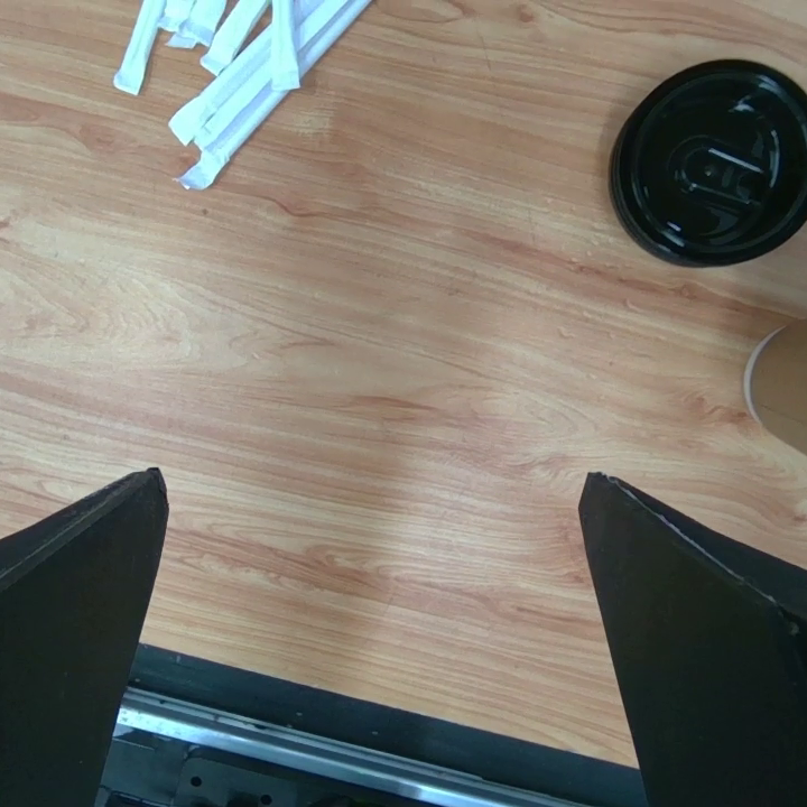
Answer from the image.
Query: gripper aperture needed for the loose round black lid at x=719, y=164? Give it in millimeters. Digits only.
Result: 94
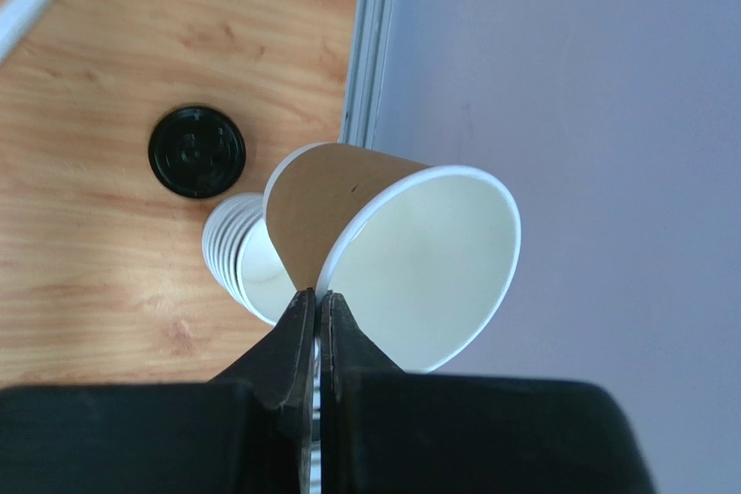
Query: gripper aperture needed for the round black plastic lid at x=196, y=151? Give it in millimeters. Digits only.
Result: 91
